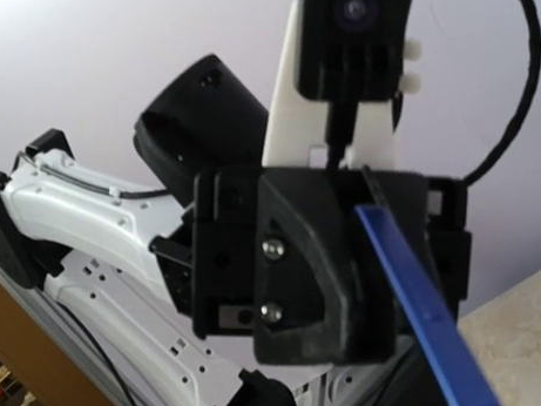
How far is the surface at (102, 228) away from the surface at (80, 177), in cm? 6.2 cm.
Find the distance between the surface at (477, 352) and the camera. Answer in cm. 59.4 cm.
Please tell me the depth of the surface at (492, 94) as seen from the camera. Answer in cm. 63.0 cm.
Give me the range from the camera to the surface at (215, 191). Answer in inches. 7.9 in.
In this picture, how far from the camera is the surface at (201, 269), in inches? 8.3 in.
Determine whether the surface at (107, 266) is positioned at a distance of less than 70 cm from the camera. Yes.
